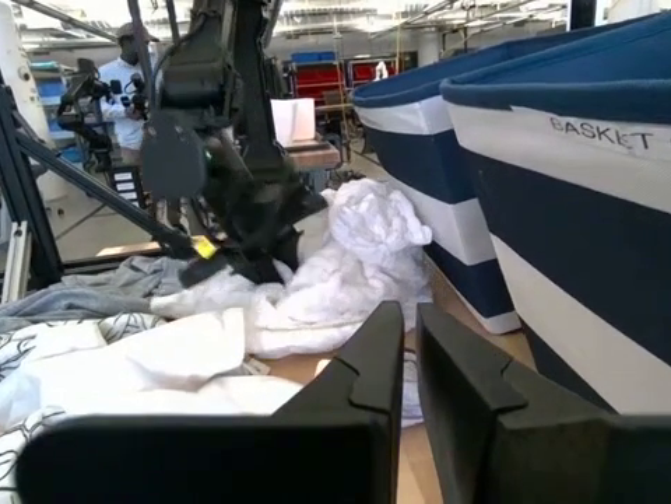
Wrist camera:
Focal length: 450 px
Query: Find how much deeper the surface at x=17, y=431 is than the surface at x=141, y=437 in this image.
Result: 27.9 cm
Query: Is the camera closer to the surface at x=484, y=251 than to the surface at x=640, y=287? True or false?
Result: false
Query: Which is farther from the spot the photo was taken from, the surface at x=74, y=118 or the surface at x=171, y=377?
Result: the surface at x=74, y=118
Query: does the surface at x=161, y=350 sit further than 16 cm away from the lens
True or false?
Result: true
